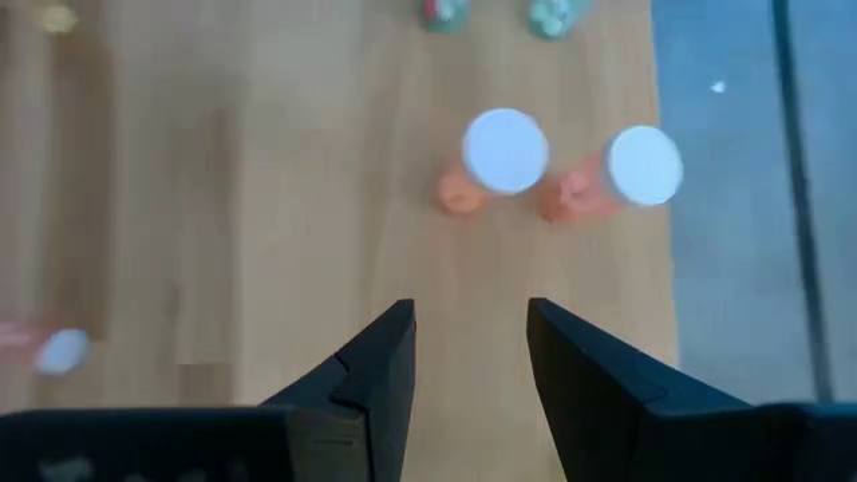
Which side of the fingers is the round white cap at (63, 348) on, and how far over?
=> left by 0.251 metres
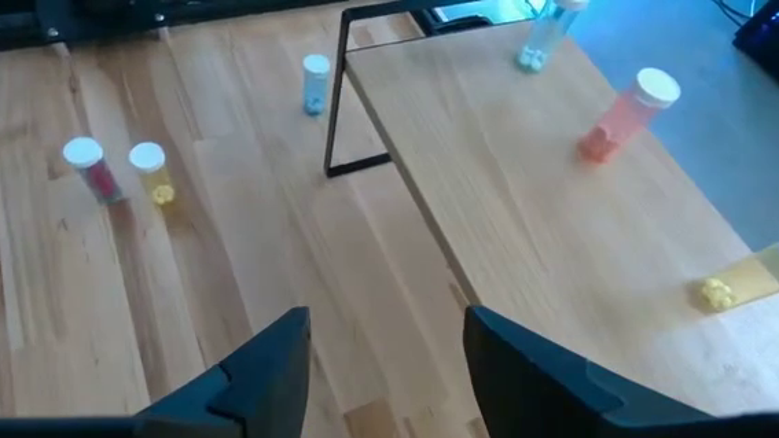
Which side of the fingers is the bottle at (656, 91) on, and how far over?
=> right by 0.165 metres
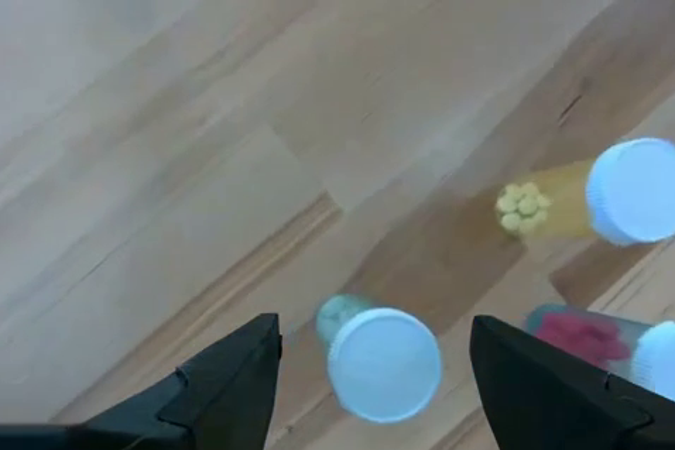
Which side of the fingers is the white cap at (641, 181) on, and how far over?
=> right by 0.063 metres
